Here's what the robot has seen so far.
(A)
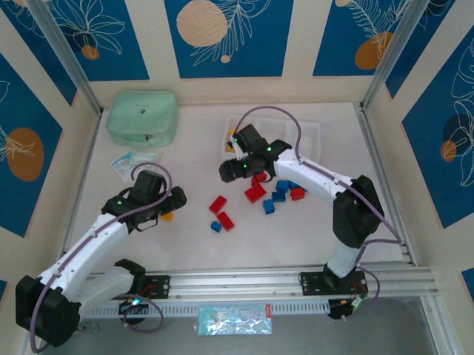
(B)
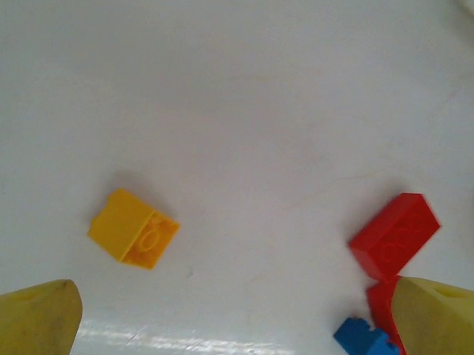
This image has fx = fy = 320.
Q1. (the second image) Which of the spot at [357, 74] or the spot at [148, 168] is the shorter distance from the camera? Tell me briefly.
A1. The spot at [148, 168], by the look of it.

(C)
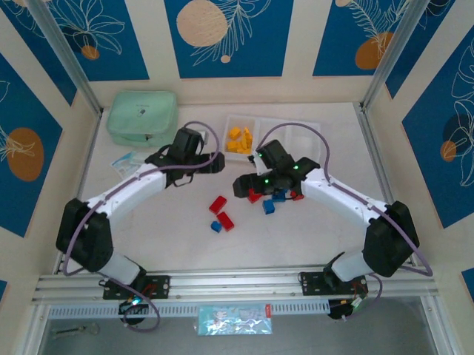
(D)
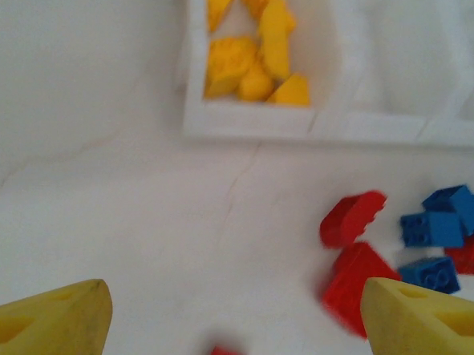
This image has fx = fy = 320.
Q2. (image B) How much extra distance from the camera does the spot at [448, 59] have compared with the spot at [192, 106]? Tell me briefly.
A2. It's 7.3 centimeters farther away.

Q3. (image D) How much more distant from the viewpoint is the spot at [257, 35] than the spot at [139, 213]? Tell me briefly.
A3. Around 6.8 centimeters deeper.

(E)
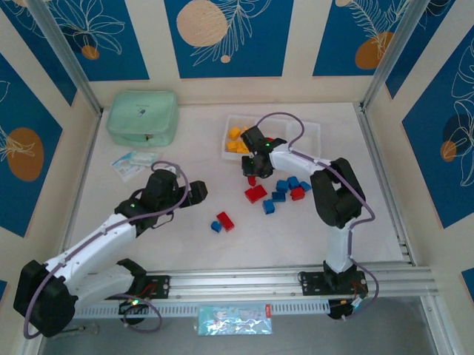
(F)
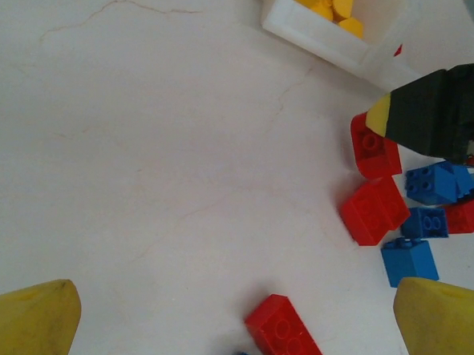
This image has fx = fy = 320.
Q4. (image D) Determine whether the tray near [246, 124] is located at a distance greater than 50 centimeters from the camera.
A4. No.

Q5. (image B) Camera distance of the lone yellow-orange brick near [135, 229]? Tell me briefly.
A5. I'd say 15.7 centimeters.

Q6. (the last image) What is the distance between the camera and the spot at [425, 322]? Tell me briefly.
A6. The camera is 8.1 centimeters from the spot at [425, 322].

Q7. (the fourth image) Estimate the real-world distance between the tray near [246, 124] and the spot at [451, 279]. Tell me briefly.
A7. They're about 23.9 centimeters apart.

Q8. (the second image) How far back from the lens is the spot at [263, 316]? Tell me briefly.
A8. Close to 21.2 centimeters.

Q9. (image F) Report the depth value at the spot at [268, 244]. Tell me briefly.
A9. The camera is 25.2 centimeters from the spot at [268, 244].

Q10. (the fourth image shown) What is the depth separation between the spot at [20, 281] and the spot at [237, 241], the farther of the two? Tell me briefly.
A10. Depth difference is 5.5 centimeters.

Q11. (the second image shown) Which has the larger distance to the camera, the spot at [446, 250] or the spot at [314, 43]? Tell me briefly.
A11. The spot at [446, 250] lies farther out.

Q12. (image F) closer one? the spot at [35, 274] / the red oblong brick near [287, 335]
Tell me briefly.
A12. That's the spot at [35, 274].

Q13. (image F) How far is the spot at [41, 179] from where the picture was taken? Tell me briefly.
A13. 18.4 centimeters or so.

